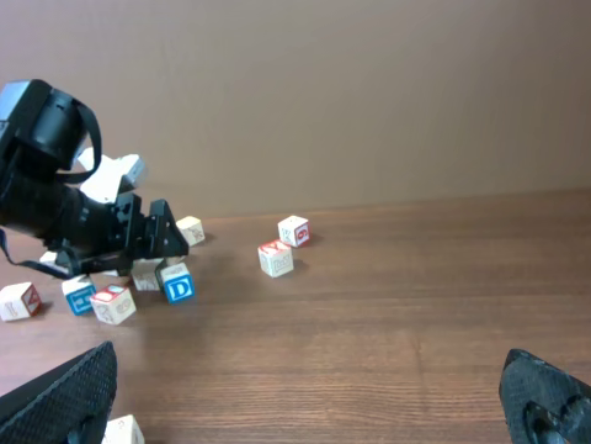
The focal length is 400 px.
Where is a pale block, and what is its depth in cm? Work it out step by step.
Pixel: (276, 257)
Endpoints: (270, 242), (281, 274)
Apparent span = √((281 − 270)² + (274 − 242)²) = 34 px
Real span ≈ 4.1 cm
Depth = focal length × real span / apparent span = 400 × 4.1 / 34 = 48.2 cm
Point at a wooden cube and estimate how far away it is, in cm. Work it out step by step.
Pixel: (111, 301)
Endpoints: (95, 314), (130, 296)
Apparent span = √((130 − 95)² + (314 − 296)²) = 39 px
Real span ≈ 4.0 cm
Depth = focal length × real span / apparent span = 400 × 4.0 / 39 = 41.0 cm
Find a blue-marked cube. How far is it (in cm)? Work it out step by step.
Pixel: (79, 289)
Endpoints: (74, 279), (89, 310)
Apparent span = √((89 − 74)² + (310 − 279)²) = 34 px
Real span ≈ 3.9 cm
Depth = focal length × real span / apparent span = 400 × 3.9 / 34 = 45.9 cm
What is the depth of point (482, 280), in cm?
42.1
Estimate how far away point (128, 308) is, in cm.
43.1
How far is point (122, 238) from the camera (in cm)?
40.2
